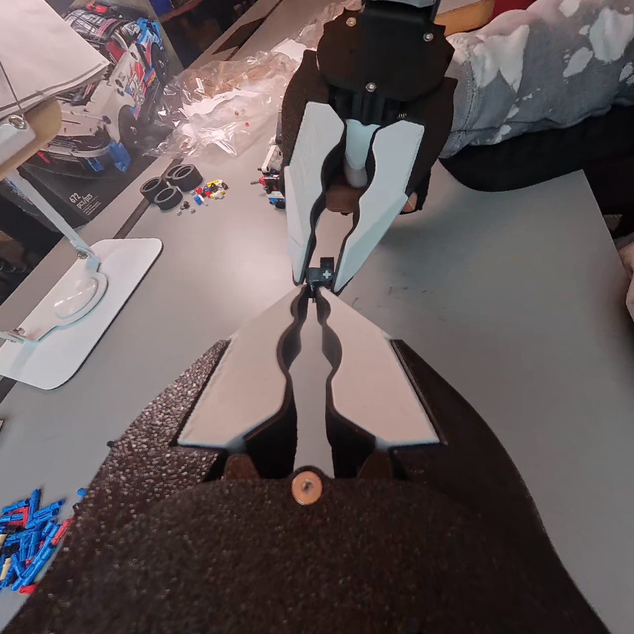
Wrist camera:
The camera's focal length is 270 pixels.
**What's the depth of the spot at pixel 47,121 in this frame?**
Depth: 28.4 cm.

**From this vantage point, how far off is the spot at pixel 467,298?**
That's 21.4 cm.

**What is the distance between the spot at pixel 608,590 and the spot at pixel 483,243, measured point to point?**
approx 22.2 cm

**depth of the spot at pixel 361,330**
Close to 10.2 cm.

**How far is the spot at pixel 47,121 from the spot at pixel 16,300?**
Just about 29.0 cm.

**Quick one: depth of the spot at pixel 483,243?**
Somewhere near 23.5 cm.

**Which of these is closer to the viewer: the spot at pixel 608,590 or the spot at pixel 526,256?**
The spot at pixel 608,590, I think.

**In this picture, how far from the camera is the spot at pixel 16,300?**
Around 41.6 cm.

